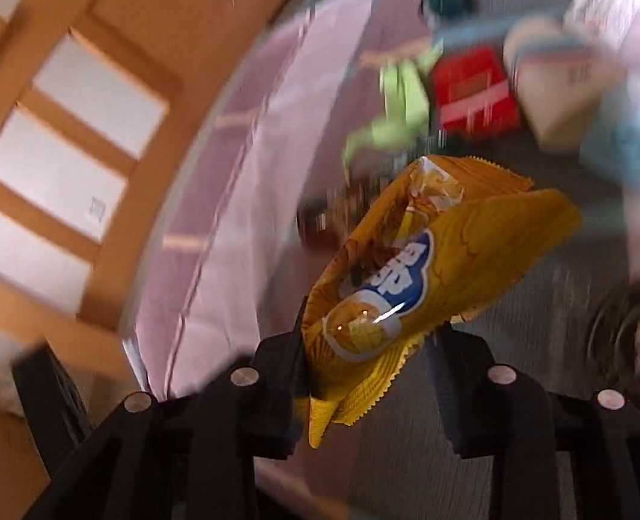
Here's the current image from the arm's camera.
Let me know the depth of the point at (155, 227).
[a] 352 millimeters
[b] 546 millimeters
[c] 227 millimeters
b
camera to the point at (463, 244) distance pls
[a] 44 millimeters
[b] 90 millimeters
b
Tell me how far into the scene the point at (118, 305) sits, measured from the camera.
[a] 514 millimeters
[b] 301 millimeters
a
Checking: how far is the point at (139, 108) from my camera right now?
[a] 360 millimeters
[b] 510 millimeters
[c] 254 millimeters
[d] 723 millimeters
b
